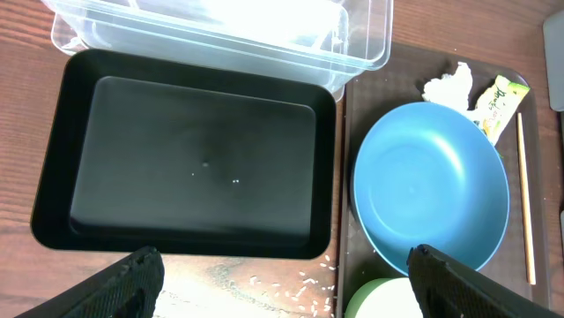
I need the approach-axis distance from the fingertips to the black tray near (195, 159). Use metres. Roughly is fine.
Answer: ~0.21 metres.
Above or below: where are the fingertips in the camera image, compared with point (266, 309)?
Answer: Above.
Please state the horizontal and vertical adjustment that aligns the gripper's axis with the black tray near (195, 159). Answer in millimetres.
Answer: Left by 97 millimetres, down by 65 millimetres.
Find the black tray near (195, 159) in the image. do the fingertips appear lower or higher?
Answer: Lower.
